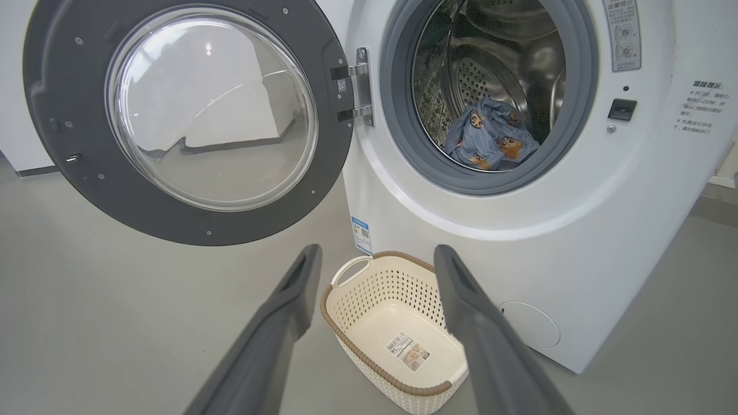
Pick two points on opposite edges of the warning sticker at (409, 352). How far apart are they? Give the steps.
True size ≈ 6.9 cm
Edges: (393, 339), (423, 363)
Size in pixels = √((423 − 393)² + (363 − 339)²) = 38 px
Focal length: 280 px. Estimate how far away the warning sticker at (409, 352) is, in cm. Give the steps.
Depth = focal length × true size ÷ size in pixels = 280 × 6.9 ÷ 38 = 50.8 cm
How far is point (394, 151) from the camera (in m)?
0.54
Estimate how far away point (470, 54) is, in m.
0.67
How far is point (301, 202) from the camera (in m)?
0.54
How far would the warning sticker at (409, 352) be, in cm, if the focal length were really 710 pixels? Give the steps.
Depth = focal length × true size ÷ size in pixels = 710 × 6.9 ÷ 38 = 128.9 cm
